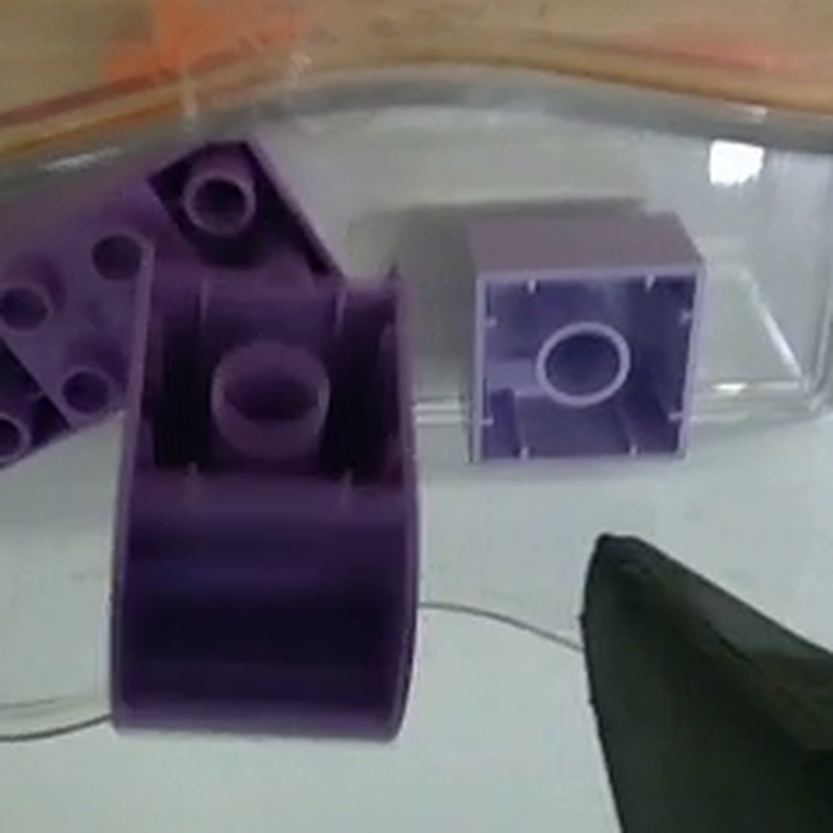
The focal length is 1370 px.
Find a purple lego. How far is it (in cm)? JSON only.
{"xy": [267, 540], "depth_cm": 15.3}
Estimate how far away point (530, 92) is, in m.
0.151
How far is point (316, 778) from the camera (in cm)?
27.7
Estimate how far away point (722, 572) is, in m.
0.245
